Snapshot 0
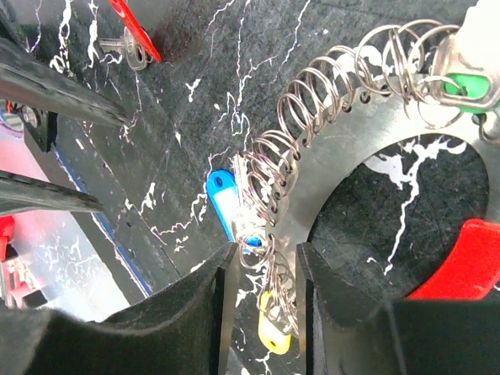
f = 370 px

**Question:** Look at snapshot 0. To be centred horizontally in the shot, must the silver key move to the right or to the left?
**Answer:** Left

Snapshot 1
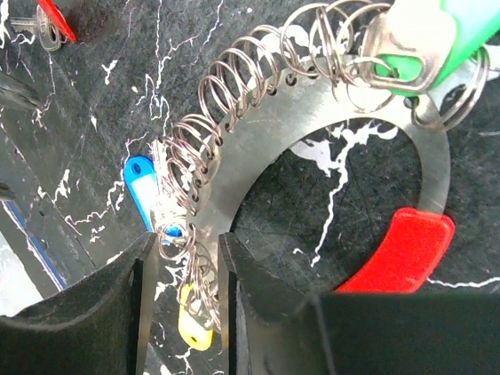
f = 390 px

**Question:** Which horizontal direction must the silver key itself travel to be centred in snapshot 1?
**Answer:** Left

